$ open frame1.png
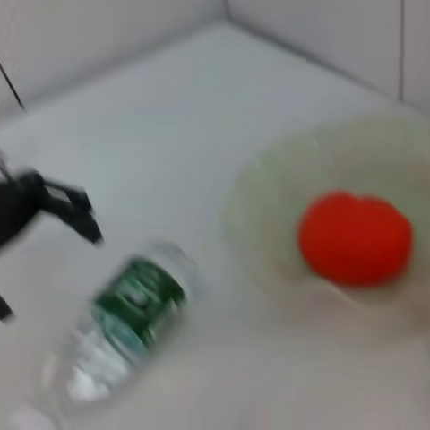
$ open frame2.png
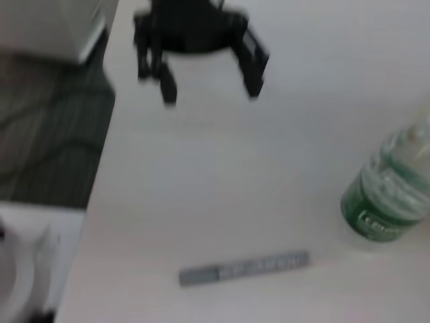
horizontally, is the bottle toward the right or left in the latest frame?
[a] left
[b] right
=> b
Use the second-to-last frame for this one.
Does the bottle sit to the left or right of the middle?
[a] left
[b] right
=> a
